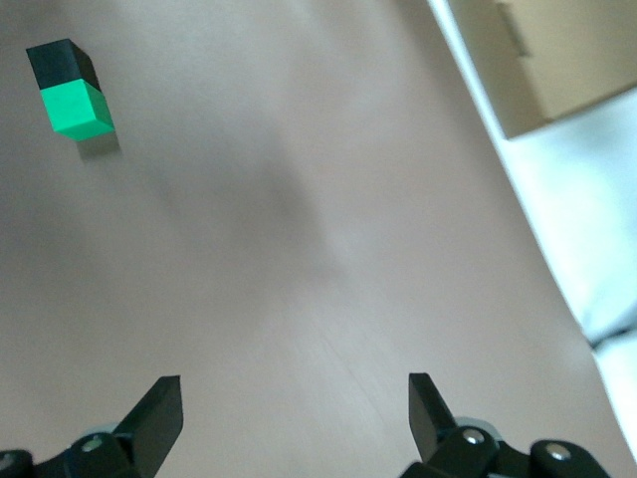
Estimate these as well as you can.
[INFO] the small bright green solid cube located at (76, 107) up/down from approach axis (gripper frame) (inches; positive means down): -5.9
[INFO] the small bright green solid cube located at (76, 107) camera depth (inches): 12.0
[INFO] the small bright green solid cube located at (76, 107) offset from gripper (L/R) (inches; count right as positive): -7.2
